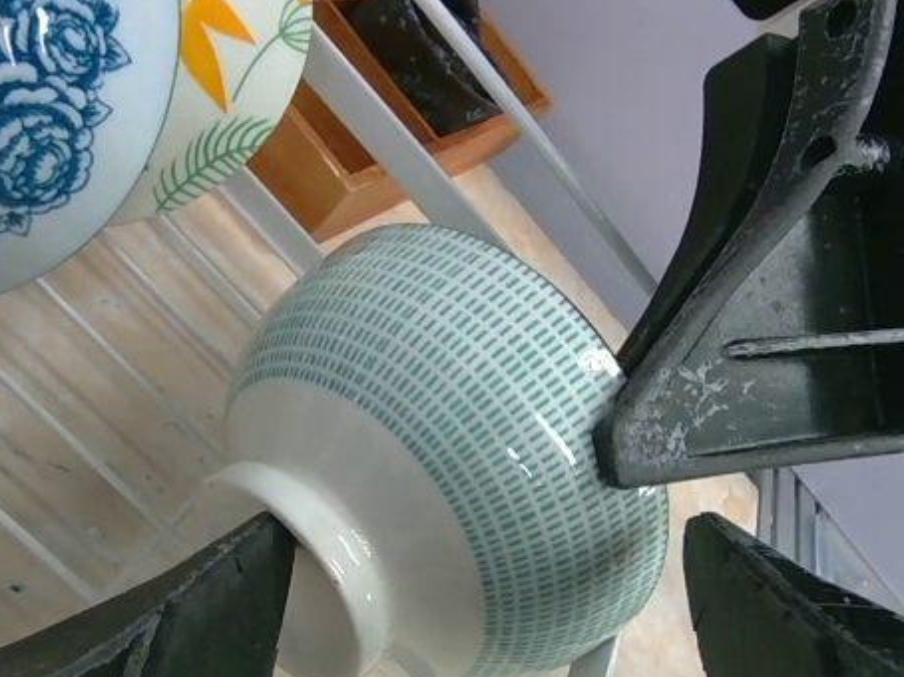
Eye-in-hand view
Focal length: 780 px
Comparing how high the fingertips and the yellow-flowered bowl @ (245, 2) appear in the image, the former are lower.
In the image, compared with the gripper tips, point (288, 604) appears lower.
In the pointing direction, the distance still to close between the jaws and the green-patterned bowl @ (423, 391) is 13 millimeters.
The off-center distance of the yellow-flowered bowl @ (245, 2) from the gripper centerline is 59 millimeters to the left.
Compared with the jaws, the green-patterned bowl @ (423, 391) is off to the left.
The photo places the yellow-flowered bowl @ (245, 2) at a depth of 183 millimeters.
